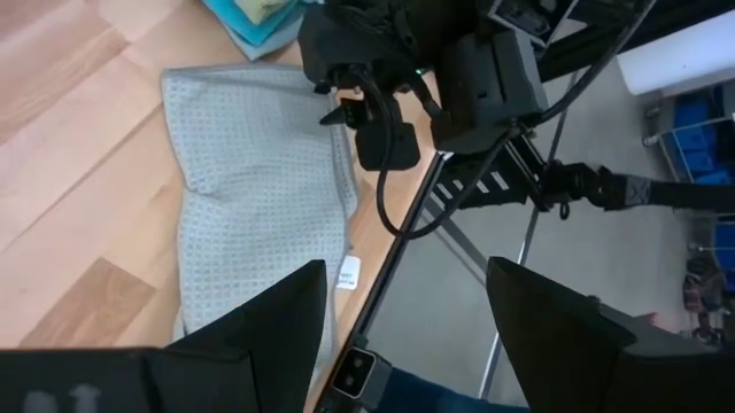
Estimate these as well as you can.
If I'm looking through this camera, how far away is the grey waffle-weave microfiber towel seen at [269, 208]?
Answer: 35.5 centimeters
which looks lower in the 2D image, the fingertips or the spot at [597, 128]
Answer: the fingertips
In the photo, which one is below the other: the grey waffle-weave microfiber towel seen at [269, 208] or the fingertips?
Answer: the fingertips
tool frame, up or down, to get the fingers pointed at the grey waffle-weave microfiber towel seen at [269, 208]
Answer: down
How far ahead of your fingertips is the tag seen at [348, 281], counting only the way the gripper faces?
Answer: 25.6 centimeters
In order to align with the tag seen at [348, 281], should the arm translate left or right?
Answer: left
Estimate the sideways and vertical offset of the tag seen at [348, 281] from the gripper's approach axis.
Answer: left 3.5 centimeters, down 15.5 centimeters
